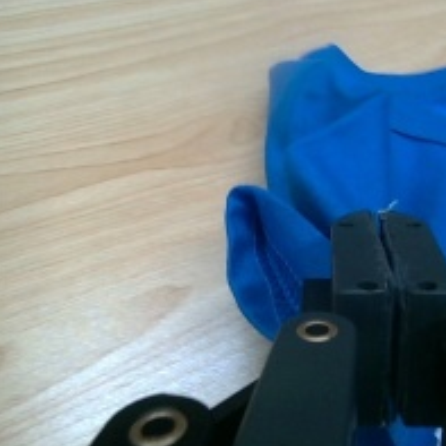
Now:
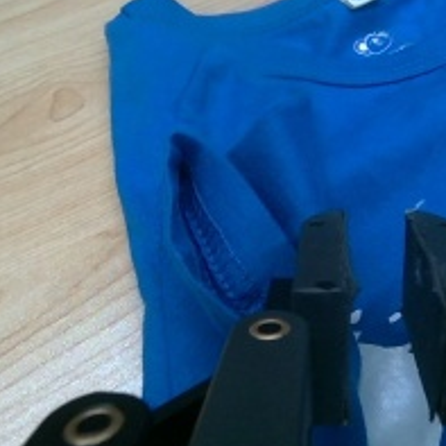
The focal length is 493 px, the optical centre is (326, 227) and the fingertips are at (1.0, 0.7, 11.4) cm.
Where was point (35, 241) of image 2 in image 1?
[219, 247]
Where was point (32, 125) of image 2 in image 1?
[216, 145]
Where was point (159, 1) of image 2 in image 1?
[332, 53]
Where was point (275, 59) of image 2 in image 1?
[429, 124]
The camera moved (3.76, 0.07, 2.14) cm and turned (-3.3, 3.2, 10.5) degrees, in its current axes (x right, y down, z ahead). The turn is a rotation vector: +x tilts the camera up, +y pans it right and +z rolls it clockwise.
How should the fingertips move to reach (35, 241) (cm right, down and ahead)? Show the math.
Same point in image 1: (219, 247)
Lens distortion: small
With the camera's turn undone = (219, 247) rotated by (3.3, -3.2, -10.5) degrees = (193, 241)
Disparity in x = 193 - 35 = 158 px
Pixels from centre = 193 - 326 = -133 px
Depth = (focal length * move right - pixels from centre * move ahead) / disparity = (493 * 3.76 - (-133) * 2.14) / 158 = (1853.68 - (-284.62)) / 158 = 2138.3 / 158 = 13.5 cm
Right of the camera = (x - centre x) * depth / focal length = (35 - 326) * 13.5 / 493 = -8.0 cm
Down from the camera = (y - centre y) * depth / focal length = (241 - 227) * 13.5 / 493 = 0.4 cm
Offset = (right, down, depth) - fingertips = (-8.0, 0.4, 13.5) - (1.0, 0.7, 11.4) = (-9.0, -0.3, 2.1) cm
If I closed now, would that point be between the fingertips? no
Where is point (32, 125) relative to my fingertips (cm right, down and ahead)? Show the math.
Same point in image 1: (216, 145)
Lens distortion: small
With the camera's turn undone = (216, 145) rotated by (3.3, -3.2, -10.5) degrees = (169, 139)
Disparity in x = 169 - 32 = 137 px
Pixels from centre = 169 - 326 = -157 px
Depth = (focal length * move right - pixels from centre * move ahead) / disparity = (493 * 3.76 - (-157) * 2.14) / 137 = (1853.68 - (-335.98)) / 137 = 2189.66 / 137 = 16.0 cm
Right of the camera = (x - centre x) * depth / focal length = (32 - 326) * 16.0 / 493 = -9.5 cm
Down from the camera = (y - centre y) * depth / focal length = (125 - 227) * 16.0 / 493 = -3.3 cm
Offset = (right, down, depth) - fingertips = (-9.5, -3.3, 16.0) - (1.0, 0.7, 11.4) = (-10.5, -4.0, 4.6) cm
If I closed now, would that point be between the fingertips? no
